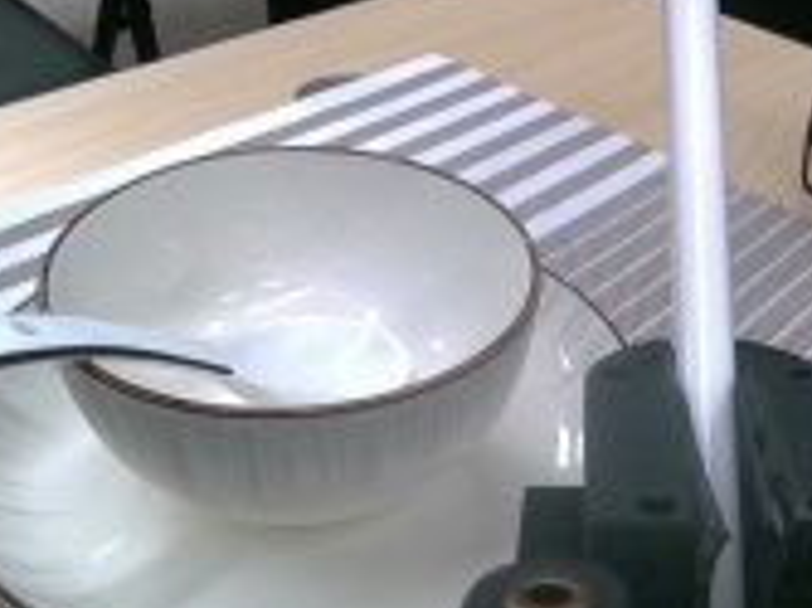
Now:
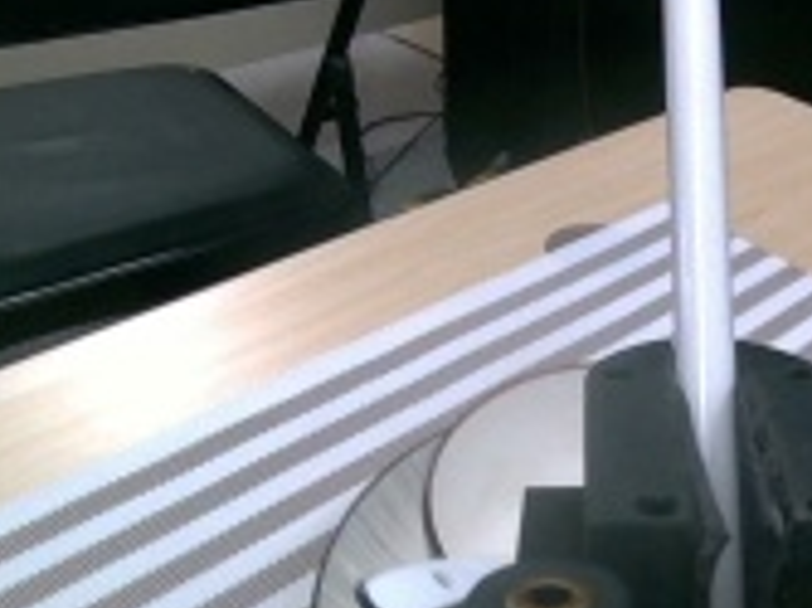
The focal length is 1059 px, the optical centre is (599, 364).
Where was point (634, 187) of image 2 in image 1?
[402, 42]
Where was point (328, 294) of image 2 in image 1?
[53, 137]
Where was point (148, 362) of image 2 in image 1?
out of view
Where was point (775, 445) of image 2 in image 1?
on the gripper
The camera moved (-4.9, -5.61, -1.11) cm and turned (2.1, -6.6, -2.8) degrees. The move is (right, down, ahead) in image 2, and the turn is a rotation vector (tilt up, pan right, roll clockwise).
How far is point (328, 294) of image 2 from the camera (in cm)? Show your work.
Same point in image 1: (53, 137)
Lens distortion: small
Corrected for the turn = (53, 137) rotated by (-2.1, 6.6, 2.8) degrees = (213, 165)
Disparity in y = 165 - 294 = -129 px
Pixels from centre = 165 - 364 = -199 px
Depth = (focal length × move down - pixels from centre × move ahead) / disparity = (1059 × (-5.61) - (-199) × (-1.11)) / (-129) = (-5940.99 - 220.89) / (-129) = -6161.88 / (-129) = 47.8 cm
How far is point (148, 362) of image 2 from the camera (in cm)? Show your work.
Same point in image 1: out of view, so can't triangulate
Depth by eye ≈ 42.2 cm
